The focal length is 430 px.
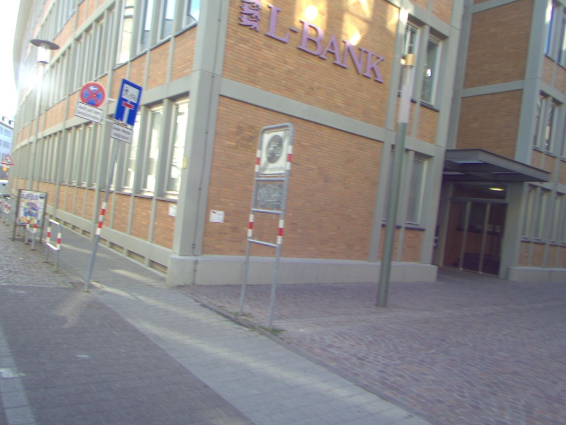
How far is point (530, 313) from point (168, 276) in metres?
7.65

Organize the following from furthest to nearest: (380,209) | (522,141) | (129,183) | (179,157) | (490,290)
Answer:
(522,141) → (490,290) → (380,209) → (129,183) → (179,157)

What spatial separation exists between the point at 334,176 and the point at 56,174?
11964 millimetres

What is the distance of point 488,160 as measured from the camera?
493 inches

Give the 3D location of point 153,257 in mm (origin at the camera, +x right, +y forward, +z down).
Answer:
(-2614, 8451, 864)

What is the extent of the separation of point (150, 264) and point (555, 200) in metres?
16.0

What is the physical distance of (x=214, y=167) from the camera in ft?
26.1

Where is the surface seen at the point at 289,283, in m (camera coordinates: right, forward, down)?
(0.11, 9.10, 1.43)

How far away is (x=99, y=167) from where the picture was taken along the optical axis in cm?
1147

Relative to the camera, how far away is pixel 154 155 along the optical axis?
362 inches

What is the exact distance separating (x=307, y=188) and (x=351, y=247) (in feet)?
6.77

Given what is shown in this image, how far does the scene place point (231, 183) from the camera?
824 centimetres

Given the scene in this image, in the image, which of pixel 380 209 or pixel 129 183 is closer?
pixel 129 183

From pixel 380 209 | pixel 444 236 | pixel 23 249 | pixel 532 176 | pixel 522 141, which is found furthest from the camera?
pixel 444 236

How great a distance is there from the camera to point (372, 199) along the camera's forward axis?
11.0 metres

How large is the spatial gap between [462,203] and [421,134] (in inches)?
315

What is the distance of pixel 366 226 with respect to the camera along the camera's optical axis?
1098 centimetres

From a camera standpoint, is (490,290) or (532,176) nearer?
(490,290)

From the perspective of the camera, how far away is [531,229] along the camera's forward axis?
56.0 feet

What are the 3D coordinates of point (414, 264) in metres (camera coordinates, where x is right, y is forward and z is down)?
(3.55, 12.26, 1.36)

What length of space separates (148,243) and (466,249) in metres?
13.2

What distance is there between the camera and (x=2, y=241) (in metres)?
9.70

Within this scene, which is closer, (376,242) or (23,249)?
(23,249)
